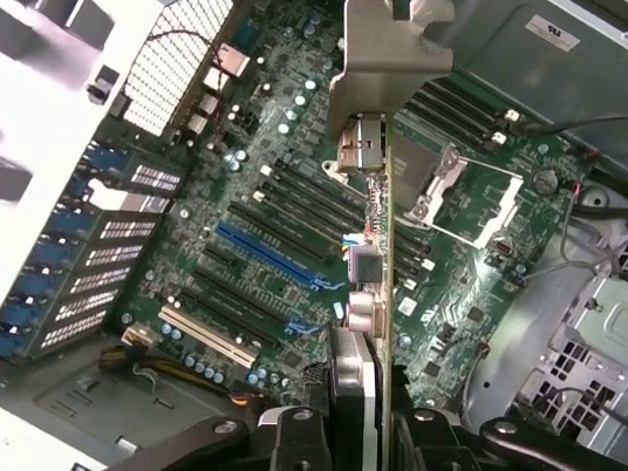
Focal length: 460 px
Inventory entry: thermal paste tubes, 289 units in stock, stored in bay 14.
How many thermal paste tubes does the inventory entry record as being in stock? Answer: 289 units
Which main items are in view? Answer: A motherboard, an expansion card, a black gripper, cables and a computer case.
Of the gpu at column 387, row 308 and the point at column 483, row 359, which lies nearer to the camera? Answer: The nearer to the camera, of the gpu at column 387, row 308 and the point at column 483, row 359, is the gpu at column 387, row 308.
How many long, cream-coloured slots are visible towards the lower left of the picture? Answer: There is one long, cream-coloured slot.
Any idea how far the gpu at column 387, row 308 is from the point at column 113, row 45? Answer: The straight-line distance between the gpu at column 387, row 308 and the point at column 113, row 45 is 7.7 inches.
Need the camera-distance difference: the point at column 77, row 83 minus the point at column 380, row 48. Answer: Along the optical axis, the point at column 77, row 83 is offset behind the point at column 380, row 48 by 11.7 inches.
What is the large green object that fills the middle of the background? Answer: It is a computer motherboard.
